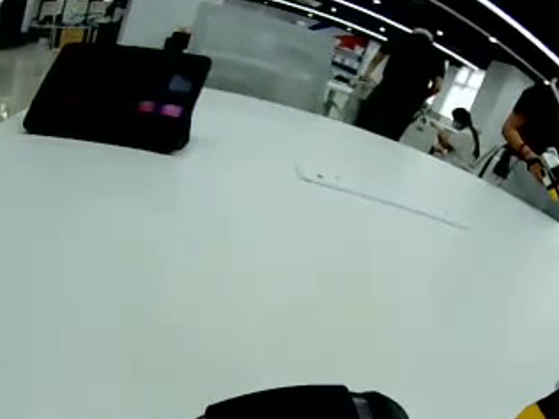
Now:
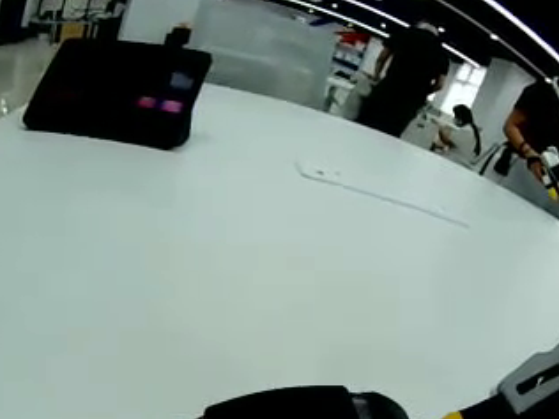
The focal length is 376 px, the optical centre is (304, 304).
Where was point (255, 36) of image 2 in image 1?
[254, 40]
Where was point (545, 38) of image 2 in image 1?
[544, 40]
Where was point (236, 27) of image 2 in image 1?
[235, 31]
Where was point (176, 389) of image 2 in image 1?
[175, 391]
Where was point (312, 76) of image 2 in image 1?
[311, 81]
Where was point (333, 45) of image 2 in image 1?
[332, 49]
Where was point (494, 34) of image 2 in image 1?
[492, 37]
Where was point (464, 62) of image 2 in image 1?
[462, 65]
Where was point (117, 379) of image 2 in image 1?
[117, 380]
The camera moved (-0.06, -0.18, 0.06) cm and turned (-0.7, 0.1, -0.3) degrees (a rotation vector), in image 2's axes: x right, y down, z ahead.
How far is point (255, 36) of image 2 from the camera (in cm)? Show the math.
In image 1: (254, 40)
Lens distortion: too large to triangulate
Depth ≈ 95.1 cm
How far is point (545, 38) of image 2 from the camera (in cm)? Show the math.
In image 1: (544, 40)
Lens distortion: too large to triangulate
Depth ≈ 340.7 cm
